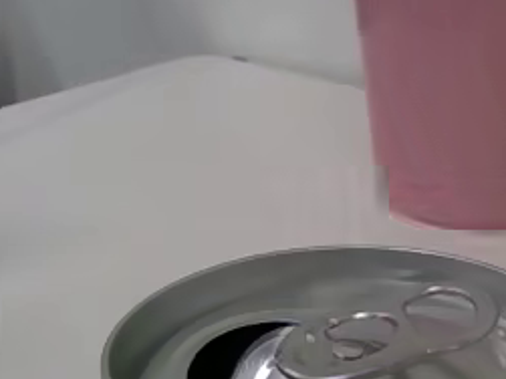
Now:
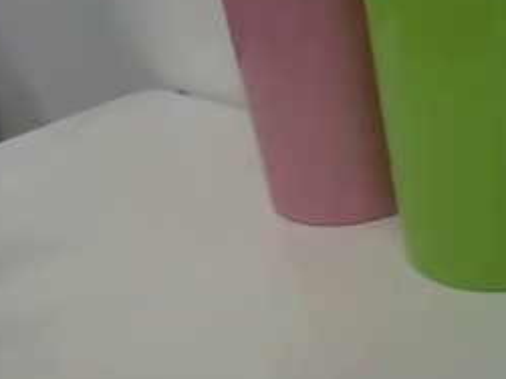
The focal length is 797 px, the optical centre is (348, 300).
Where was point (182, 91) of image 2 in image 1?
[240, 57]
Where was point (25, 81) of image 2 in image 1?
[48, 49]
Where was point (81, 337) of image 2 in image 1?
out of view
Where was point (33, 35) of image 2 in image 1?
out of view
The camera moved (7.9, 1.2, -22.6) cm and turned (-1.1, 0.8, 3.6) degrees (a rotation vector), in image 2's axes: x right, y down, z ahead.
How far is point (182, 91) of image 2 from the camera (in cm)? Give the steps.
In image 1: (240, 57)
Lens distortion: small
With the camera's turn undone = (240, 57) rotated by (1.1, -0.8, -3.6) degrees = (212, 47)
Parallax in y = 47 - 91 = -44 px
Pixels from centre = 47 - 300 = -253 px
Depth = (focal length * move down - pixels from centre * move ahead) / parallax = (797 * 1.2 - (-253) * (-22.6)) / (-44) = (956.4 - 5717.8) / (-44) = -4761.4 / (-44) = 108.2 cm
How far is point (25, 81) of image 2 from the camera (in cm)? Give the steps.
In image 1: (48, 49)
Lens distortion: small
With the camera's turn undone = (48, 49) rotated by (1.1, -0.8, -3.6) degrees = (17, 51)
Parallax in y = 51 - 81 = -30 px
Pixels from centre = 51 - 300 = -249 px
Depth = (focal length * move down - pixels from centre * move ahead) / parallax = (797 * 1.2 - (-249) * (-22.6)) / (-30) = (956.4 - 5627.4) / (-30) = -4671 / (-30) = 155.7 cm
